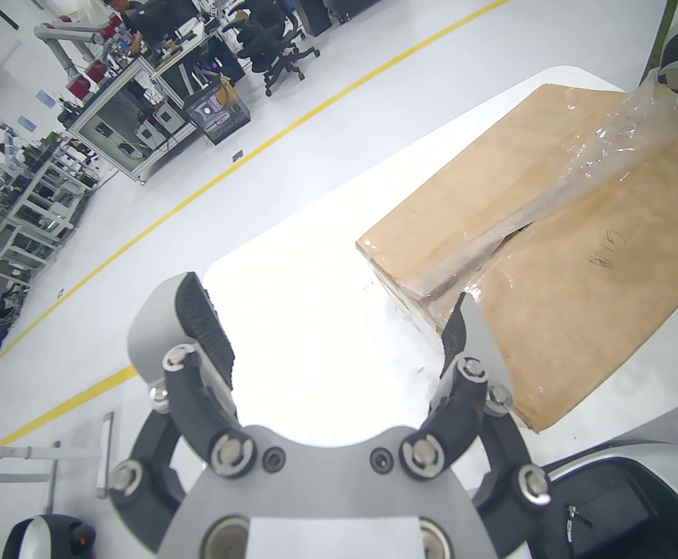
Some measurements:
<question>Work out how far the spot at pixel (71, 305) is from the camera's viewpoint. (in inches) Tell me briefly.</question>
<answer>The z-distance from the camera to the spot at pixel (71, 305) is 97.0 in.</answer>
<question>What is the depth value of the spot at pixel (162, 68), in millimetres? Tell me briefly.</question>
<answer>Measured from the camera, the spot at pixel (162, 68) is 2140 mm away.</answer>
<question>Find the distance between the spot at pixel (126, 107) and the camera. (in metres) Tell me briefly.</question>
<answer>From where the picture was taken, the spot at pixel (126, 107) is about 2.753 m away.</answer>
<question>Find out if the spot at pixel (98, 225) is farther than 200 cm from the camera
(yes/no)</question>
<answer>Yes.</answer>
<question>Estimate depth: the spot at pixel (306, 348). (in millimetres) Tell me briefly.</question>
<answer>Measured from the camera, the spot at pixel (306, 348) is 457 mm away.</answer>
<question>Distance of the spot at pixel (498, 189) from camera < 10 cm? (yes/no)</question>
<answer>No.</answer>
